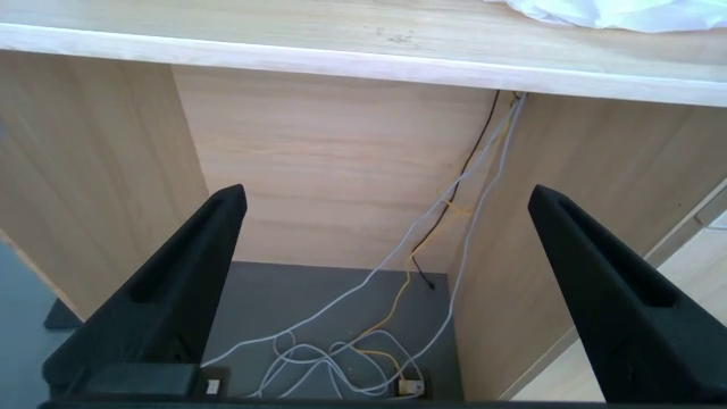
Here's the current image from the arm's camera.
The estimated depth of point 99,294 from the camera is 61 centimeters.
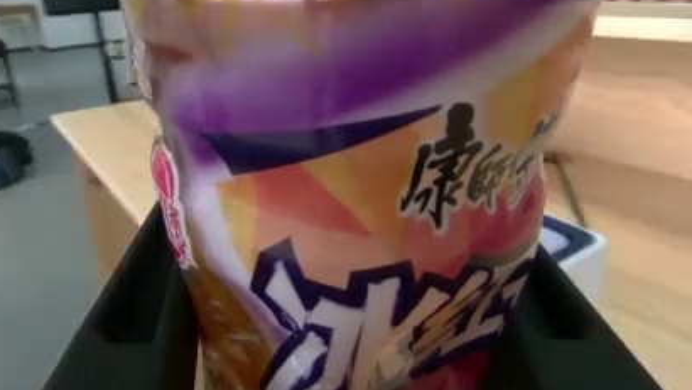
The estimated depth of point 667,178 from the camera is 62 centimeters.
